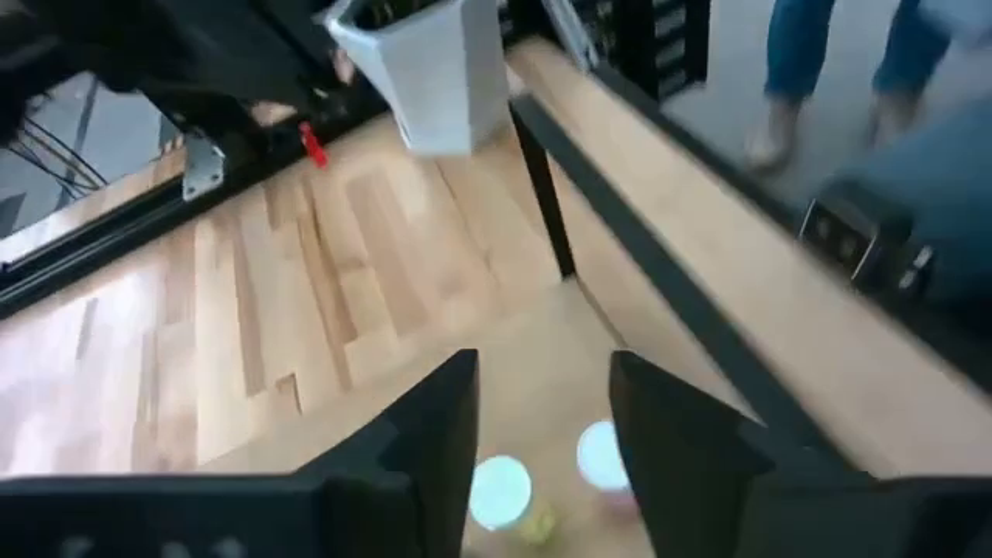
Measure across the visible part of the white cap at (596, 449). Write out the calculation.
True size ≈ 2.4 cm
Edges: (590, 425), (607, 490)
Size in pixels = √((607 − 590)² + (490 − 425)²) = 67 px
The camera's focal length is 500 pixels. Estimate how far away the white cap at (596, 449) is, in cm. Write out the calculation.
Depth = focal length × true size / size in pixels = 500 × 2.4 / 67 = 17.9 cm
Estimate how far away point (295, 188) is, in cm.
54.8
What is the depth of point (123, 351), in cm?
47.3
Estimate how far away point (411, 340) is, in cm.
38.4
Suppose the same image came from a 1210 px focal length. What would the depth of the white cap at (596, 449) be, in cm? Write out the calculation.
Depth = focal length × true size / size in pixels = 1210 × 2.4 / 67 = 43.3 cm
